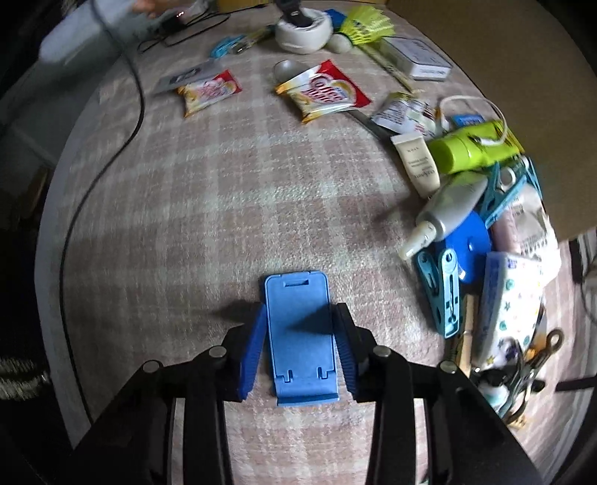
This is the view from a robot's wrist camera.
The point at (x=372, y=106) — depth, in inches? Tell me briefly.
Depth: 6.5 inches.

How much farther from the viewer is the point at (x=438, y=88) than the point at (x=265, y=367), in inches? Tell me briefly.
Looks like 2.0 inches.

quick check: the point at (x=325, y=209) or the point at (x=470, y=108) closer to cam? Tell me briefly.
Should be the point at (x=325, y=209).

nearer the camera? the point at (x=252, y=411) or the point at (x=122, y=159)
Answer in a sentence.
That would be the point at (x=252, y=411).

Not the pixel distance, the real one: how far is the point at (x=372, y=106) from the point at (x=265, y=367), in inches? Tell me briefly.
Looks like 8.5 inches.

